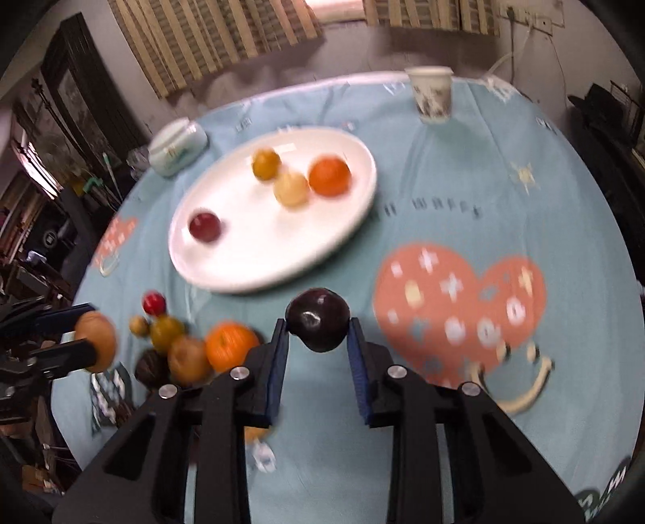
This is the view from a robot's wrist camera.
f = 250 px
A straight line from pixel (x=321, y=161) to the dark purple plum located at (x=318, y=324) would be 0.19 meters long.
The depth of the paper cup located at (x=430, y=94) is 0.26 meters.
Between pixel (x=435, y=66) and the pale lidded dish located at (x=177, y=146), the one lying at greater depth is pixel (x=435, y=66).
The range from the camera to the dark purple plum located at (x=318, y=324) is 0.11 meters.
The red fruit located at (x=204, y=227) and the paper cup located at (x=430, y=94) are 0.34 meters apart.
